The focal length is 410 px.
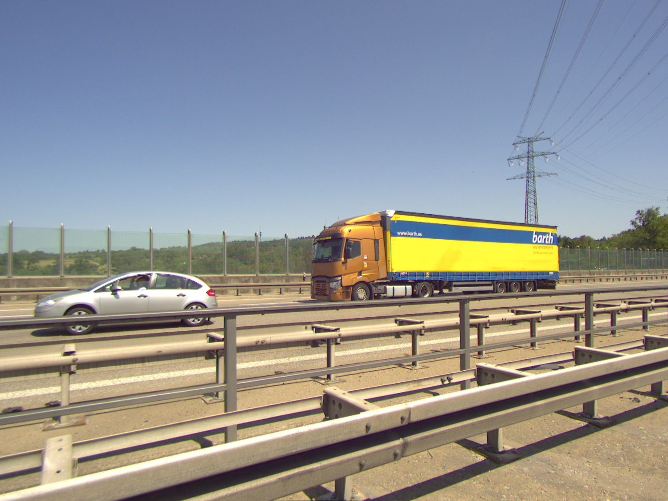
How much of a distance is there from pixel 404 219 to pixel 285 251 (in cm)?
923

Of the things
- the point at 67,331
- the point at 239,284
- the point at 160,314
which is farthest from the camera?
the point at 239,284

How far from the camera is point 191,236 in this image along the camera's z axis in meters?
22.7

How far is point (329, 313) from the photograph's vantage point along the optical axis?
512 inches

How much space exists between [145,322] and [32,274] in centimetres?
1189

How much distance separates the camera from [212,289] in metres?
10.9

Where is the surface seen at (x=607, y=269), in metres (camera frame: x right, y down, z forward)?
(31.00, 2.08, 47.43)

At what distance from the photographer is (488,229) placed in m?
22.9

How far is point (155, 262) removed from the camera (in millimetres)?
21638

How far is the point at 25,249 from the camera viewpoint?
61.5 ft

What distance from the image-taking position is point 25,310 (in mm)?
14263

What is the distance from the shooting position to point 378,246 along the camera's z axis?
18.5m

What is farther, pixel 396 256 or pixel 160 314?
pixel 396 256

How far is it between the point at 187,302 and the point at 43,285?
38.5 feet

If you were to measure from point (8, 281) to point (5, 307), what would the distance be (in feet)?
10.8

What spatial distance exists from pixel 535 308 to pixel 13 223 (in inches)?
850

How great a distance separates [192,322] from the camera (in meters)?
10.6

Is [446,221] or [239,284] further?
[446,221]

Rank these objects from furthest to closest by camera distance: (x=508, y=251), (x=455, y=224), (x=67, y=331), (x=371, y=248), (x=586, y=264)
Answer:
1. (x=586, y=264)
2. (x=508, y=251)
3. (x=455, y=224)
4. (x=371, y=248)
5. (x=67, y=331)

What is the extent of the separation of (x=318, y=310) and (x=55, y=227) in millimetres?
14275

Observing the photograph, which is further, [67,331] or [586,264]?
[586,264]

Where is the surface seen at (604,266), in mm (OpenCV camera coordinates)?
(30388, 1708, 47043)

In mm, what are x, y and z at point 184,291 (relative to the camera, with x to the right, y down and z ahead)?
(-3853, 1016, 10516)
